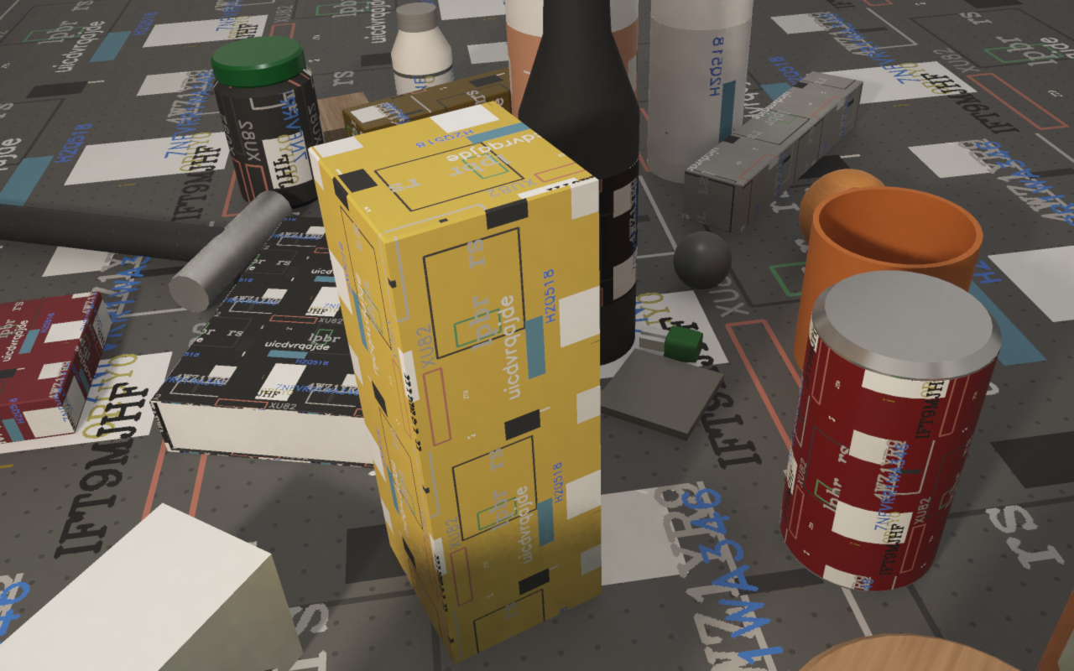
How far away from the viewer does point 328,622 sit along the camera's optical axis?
1.294 feet

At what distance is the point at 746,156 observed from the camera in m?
0.638

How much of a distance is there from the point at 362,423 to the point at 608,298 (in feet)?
0.473

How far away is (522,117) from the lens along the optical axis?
456 millimetres

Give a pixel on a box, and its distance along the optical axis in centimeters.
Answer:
[770, 152], 64.1 centimeters

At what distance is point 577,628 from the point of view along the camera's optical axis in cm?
38.6

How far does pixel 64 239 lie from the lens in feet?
2.094

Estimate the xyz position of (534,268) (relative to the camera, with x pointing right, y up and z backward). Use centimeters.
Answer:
(-0.1, 2.0, -28.9)

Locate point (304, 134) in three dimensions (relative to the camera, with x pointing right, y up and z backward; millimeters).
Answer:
(-162, 140, -657)

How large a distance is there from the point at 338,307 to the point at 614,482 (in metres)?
0.184

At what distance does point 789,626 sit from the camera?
0.383 meters

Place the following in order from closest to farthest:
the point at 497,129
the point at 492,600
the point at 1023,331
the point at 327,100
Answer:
1. the point at 497,129
2. the point at 492,600
3. the point at 1023,331
4. the point at 327,100

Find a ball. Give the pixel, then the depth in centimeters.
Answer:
(702,260), 55.5 centimeters

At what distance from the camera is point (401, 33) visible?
2.336ft

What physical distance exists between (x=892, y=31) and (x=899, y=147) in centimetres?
26.1

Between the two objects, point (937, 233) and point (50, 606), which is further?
point (937, 233)

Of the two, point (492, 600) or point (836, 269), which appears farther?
point (836, 269)

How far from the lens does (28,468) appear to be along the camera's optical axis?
0.478 m

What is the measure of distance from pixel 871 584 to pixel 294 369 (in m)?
0.288
